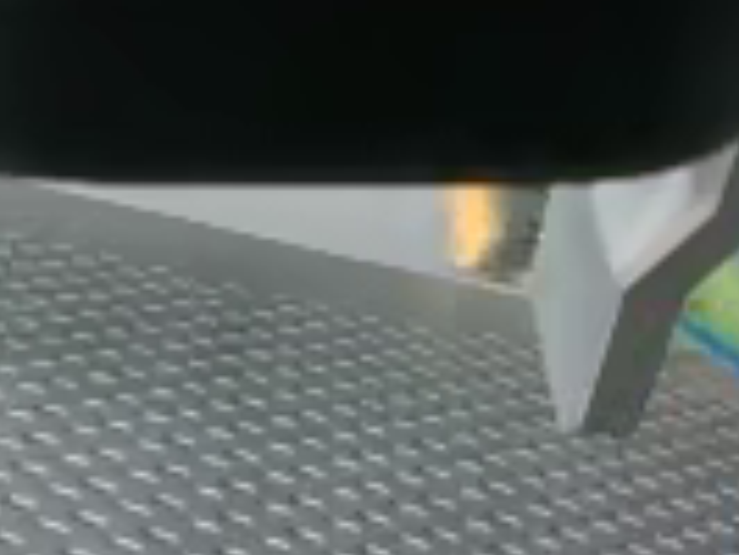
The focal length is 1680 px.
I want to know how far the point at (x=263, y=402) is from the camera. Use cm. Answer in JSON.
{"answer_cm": 55.2}
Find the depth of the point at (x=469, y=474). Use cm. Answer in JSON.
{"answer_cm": 54.3}
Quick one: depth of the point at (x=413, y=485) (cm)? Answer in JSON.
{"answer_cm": 52.6}
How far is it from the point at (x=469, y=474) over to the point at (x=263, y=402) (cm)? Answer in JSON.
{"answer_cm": 7.0}
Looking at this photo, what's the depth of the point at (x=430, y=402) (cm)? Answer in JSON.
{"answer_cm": 58.8}
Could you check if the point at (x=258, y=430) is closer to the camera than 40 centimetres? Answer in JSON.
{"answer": false}
